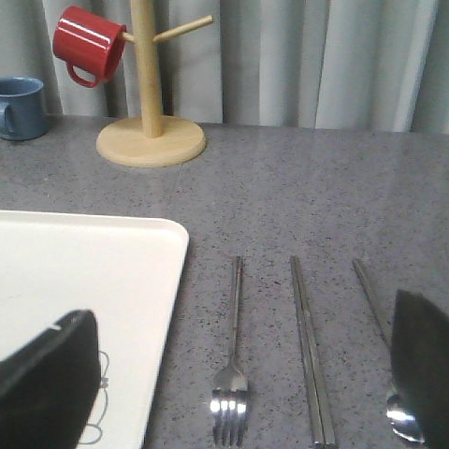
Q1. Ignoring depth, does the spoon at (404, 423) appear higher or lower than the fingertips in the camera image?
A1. lower

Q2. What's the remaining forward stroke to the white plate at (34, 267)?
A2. 28.1 centimetres

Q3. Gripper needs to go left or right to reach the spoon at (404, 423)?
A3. right

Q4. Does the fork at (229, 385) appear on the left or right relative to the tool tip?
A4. left

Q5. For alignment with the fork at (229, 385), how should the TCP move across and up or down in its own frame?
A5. left 1.2 centimetres, down 15.9 centimetres

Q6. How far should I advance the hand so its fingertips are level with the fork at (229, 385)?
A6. 16.7 centimetres

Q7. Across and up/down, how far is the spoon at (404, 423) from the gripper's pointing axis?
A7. right 10.5 centimetres, down 16.8 centimetres

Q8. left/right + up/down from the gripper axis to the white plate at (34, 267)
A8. left 19.4 centimetres, down 12.4 centimetres

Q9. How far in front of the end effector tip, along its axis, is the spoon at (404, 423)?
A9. 14.4 centimetres

